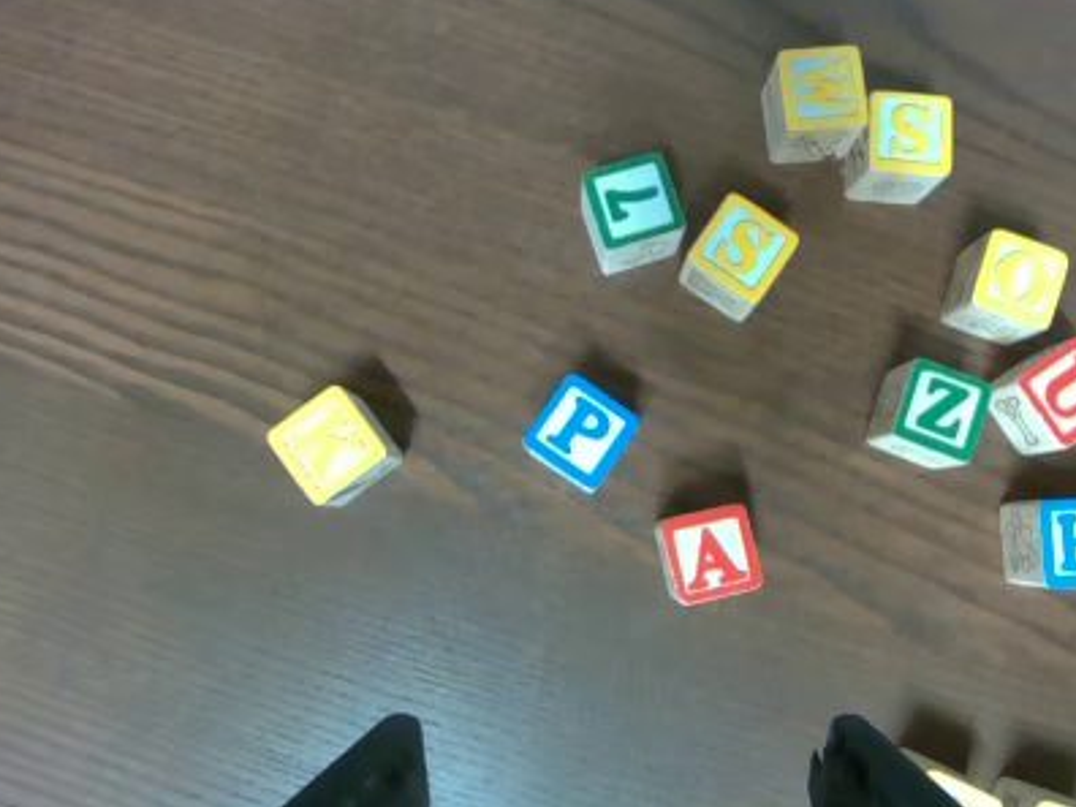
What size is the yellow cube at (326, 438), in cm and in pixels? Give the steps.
True size ≈ 3.5 cm
Edge pixels: (302, 405), (364, 488)
Apparent size = sqrt((364 - 302)^2 + (488 - 405)^2) = 104 px
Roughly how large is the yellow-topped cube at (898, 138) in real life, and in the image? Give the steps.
True size ≈ 3.8 cm
Edge pixels: (898, 93), (898, 202)
Apparent size = 202 - 93 = 109 px
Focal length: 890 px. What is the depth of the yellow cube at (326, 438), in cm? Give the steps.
Distance = focal length * true size / apparent size = 890 * 3.5 / 104 = 30.0 cm
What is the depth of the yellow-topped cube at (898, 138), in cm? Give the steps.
Distance = focal length * true size / apparent size = 890 * 3.8 / 109 = 31.0 cm
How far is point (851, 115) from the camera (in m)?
0.315
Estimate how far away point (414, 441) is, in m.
0.329
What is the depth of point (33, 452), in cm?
32.2
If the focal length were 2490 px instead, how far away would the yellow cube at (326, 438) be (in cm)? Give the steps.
Distance = focal length * true size / apparent size = 2490 * 3.5 / 104 = 83.8 cm
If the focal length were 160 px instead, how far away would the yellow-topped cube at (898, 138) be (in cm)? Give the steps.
Distance = focal length * true size / apparent size = 160 * 3.8 / 109 = 5.6 cm
